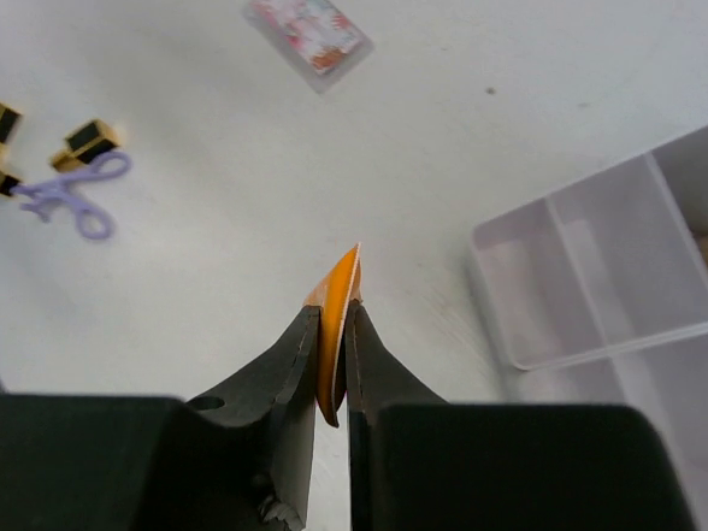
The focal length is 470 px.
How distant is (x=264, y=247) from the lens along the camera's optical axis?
0.40 meters

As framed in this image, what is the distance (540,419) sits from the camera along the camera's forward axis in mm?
33

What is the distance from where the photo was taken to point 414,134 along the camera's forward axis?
395mm

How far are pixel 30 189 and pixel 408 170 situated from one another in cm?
34.2

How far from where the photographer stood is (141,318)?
0.41m

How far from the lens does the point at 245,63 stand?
0.44m

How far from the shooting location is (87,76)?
1.524 feet

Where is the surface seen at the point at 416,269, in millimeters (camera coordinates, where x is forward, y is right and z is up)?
(373, 49, -3)

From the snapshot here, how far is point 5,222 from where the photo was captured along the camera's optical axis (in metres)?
0.45

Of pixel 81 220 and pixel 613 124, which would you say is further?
pixel 81 220

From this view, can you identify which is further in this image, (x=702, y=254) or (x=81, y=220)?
(x=81, y=220)

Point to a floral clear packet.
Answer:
(308, 31)

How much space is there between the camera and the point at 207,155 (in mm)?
424

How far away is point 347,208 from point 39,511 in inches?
14.51

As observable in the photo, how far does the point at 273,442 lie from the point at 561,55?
0.42 metres

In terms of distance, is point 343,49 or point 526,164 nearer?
point 526,164

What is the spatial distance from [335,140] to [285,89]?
0.07 m

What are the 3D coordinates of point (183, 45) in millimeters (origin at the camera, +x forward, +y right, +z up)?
(451, -165, 213)
